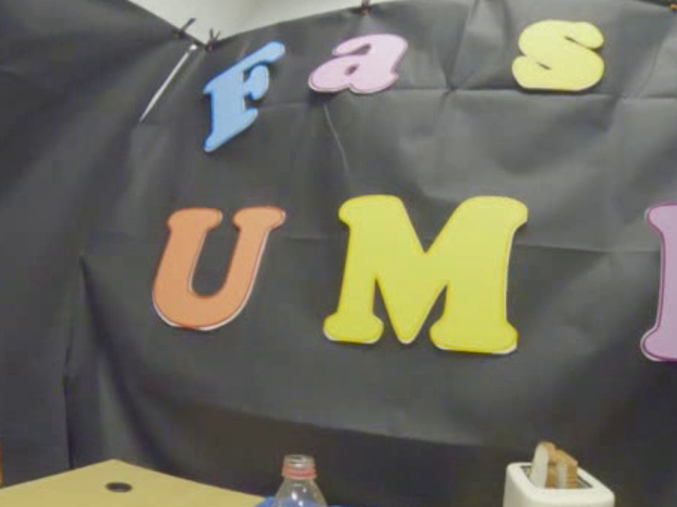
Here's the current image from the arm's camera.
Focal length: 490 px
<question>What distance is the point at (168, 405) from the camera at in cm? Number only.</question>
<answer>105.8</answer>
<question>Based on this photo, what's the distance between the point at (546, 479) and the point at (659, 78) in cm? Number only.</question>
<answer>93.9</answer>
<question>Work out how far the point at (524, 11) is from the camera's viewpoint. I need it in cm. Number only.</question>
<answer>104.9</answer>
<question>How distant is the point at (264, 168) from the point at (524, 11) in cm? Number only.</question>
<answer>78.1</answer>
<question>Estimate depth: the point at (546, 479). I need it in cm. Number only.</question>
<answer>54.1</answer>
